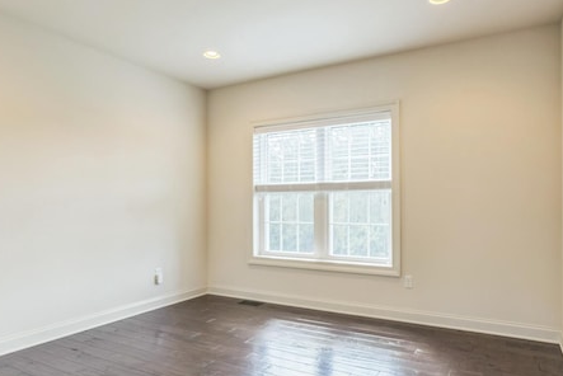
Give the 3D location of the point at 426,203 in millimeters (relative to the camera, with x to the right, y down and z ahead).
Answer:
(1428, 156, 3459)

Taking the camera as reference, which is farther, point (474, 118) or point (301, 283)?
point (301, 283)

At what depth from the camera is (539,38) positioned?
297 centimetres

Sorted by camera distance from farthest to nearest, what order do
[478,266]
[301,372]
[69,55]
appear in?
[69,55], [478,266], [301,372]

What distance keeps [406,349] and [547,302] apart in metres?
1.31

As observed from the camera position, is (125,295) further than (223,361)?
Yes

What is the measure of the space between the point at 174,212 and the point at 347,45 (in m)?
2.76

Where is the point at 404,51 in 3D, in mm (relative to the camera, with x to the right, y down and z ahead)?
(1245, -1361, 3625)

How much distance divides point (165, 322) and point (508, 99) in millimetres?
3899

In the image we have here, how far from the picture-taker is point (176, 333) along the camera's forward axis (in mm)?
3495

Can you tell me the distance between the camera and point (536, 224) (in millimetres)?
2927

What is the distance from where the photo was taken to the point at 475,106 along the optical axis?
324 cm

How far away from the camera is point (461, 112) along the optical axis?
10.8ft

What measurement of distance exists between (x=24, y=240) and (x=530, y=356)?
419 centimetres

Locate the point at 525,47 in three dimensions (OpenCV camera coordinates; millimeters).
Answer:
(2129, -1224, 3027)

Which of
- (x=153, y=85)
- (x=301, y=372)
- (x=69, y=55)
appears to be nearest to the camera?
(x=301, y=372)

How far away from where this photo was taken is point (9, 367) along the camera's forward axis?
291cm

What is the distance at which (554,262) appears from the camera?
2.85 metres

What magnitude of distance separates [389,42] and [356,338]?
275 centimetres

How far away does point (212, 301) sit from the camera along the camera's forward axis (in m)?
4.59

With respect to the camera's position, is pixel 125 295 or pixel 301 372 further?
pixel 125 295

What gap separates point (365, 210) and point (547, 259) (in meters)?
1.74

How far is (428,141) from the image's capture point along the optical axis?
3.48m
